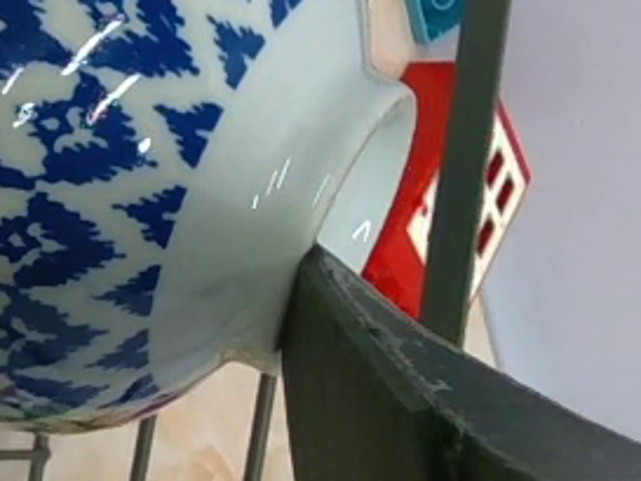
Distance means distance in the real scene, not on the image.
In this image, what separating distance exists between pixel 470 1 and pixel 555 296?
0.960ft

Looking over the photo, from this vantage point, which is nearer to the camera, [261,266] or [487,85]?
[261,266]

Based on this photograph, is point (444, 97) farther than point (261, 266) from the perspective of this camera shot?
Yes

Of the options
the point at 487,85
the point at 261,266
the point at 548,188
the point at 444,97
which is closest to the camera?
the point at 261,266

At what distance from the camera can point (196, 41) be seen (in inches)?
4.75

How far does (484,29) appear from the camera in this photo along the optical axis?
23.1 centimetres

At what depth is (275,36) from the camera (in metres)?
0.129

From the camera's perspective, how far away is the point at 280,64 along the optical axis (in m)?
0.130

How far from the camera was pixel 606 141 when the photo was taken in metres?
0.444

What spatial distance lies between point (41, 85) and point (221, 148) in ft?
0.079

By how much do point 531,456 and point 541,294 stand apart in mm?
432

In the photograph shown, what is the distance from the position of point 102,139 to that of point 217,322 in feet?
0.108

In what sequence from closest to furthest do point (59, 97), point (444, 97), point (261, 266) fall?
point (59, 97)
point (261, 266)
point (444, 97)

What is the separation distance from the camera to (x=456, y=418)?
3.67 inches

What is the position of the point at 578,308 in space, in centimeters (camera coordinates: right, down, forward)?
(11.3, 2.9, 50.3)

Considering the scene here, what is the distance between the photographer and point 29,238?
0.118m

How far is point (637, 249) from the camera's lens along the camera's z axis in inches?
18.38

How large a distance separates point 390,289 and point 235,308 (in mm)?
235

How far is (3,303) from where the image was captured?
0.400 feet

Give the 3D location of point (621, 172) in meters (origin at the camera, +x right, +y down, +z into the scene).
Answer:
(0.119, -0.029, 0.449)

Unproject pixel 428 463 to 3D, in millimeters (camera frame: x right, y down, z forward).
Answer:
(8, 19, 92)

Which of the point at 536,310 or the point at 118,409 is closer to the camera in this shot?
the point at 118,409
